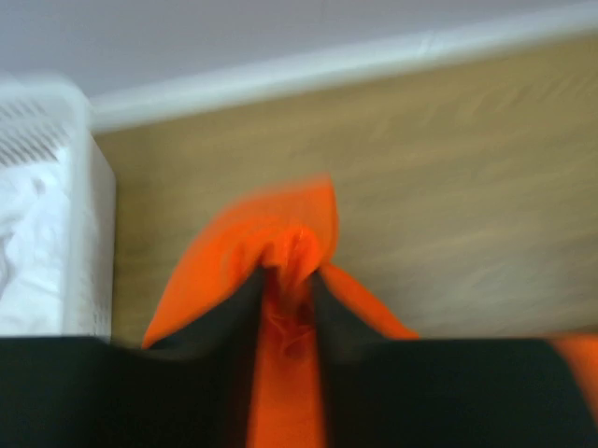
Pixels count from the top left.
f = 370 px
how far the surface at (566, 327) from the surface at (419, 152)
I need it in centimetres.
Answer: 19.5 centimeters
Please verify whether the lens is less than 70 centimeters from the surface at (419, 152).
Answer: yep
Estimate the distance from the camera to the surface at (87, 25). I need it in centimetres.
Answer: 31.6 centimeters
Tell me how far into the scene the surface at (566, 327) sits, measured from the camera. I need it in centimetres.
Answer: 30.2 centimeters
